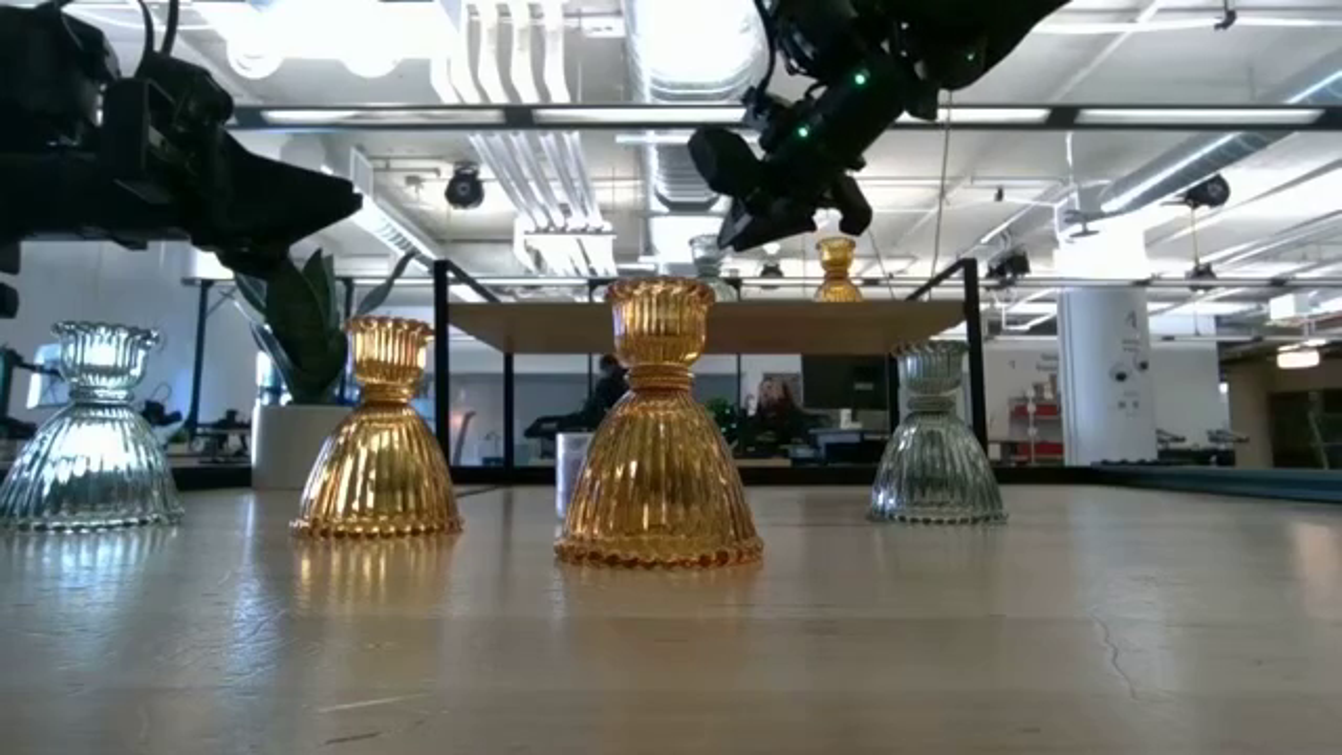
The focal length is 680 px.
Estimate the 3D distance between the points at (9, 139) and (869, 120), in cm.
56.4
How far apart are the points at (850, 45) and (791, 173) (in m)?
0.101
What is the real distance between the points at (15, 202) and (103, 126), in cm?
11.2
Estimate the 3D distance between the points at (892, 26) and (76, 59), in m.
0.537
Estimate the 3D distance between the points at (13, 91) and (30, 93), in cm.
0.8
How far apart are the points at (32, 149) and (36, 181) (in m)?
0.022
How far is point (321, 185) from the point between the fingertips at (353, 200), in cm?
2.3
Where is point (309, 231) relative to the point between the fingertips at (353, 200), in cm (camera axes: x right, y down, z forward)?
-3.3, 1.9, 0.8
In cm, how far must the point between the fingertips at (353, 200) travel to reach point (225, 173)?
7.0
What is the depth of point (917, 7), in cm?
47.7
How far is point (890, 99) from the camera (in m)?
0.498
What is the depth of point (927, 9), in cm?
47.6
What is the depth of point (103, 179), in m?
0.342
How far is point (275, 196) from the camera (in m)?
0.417
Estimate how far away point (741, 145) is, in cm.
54.9
